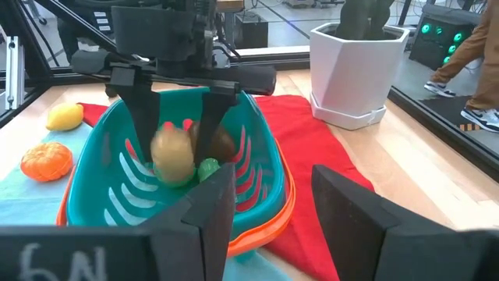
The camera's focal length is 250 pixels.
**Question:** TCP to the white hexagonal pot seen at (x=354, y=65), side/vertical/depth components in inches? Number only. Use signs: + is left and up and forward.
**Answer:** -5.4, 1.1, 10.8

**Question:** how far sideways is the small teal plastic basket seen at (x=118, y=195) from the tool tip
I need it in inches. Number only. Positive means left.
**Answer:** 5.6

**Question:** which way in the cam pic up or down so the jaws face the small teal plastic basket seen at (x=118, y=195)
**Answer:** down

